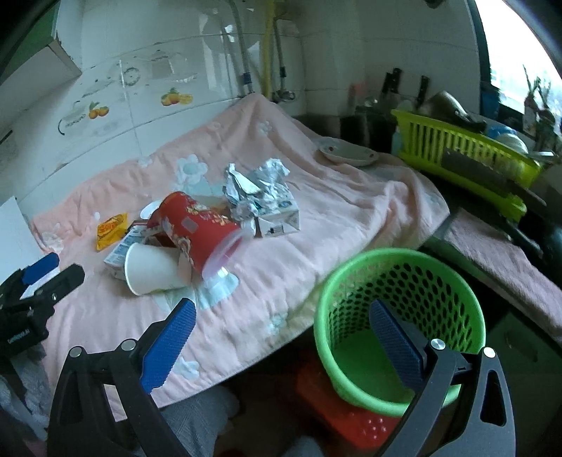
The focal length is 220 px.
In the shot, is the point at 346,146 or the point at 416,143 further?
the point at 346,146

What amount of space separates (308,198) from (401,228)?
0.191 metres

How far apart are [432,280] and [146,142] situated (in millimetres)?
774

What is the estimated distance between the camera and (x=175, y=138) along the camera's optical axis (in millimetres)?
546

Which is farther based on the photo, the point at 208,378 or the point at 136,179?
the point at 136,179

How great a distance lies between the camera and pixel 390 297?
38.4cm

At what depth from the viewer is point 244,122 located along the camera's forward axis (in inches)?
22.88

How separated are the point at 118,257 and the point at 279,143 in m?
0.492

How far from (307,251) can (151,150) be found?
21.45 inches

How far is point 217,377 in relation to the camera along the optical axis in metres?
0.243

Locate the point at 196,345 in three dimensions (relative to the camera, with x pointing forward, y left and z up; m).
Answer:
(0.216, 0.097, -0.124)

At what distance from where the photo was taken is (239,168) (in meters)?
0.582

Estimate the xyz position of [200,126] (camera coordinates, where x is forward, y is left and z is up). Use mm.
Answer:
(571, 247, 348)

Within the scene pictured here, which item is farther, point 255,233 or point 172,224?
point 255,233

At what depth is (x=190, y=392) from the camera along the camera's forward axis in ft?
0.721

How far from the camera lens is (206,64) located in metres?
0.474

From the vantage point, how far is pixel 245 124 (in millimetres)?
583
